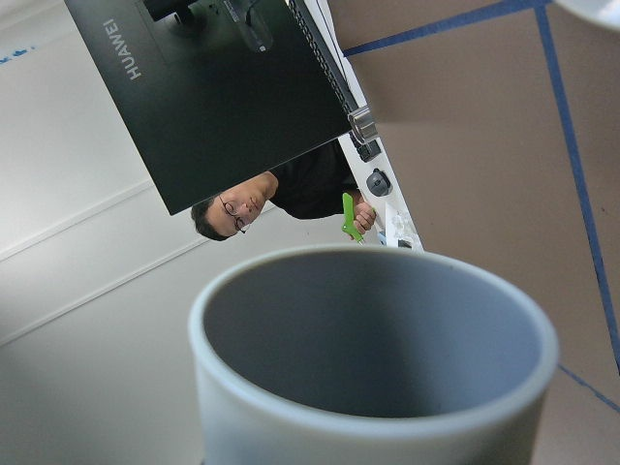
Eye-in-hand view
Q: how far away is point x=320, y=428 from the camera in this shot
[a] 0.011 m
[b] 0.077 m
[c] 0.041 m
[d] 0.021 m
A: b
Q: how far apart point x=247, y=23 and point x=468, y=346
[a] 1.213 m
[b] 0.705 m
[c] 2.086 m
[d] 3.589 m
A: b
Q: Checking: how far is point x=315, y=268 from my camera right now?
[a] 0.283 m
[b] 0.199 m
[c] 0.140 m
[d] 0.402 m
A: c
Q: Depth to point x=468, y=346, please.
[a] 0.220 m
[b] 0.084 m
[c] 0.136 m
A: c
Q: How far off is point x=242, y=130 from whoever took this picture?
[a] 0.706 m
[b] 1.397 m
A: a
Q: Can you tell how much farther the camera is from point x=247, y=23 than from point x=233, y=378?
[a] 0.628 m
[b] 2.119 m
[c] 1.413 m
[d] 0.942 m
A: a
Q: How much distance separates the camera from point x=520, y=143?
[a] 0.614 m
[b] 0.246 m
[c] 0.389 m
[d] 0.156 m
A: c
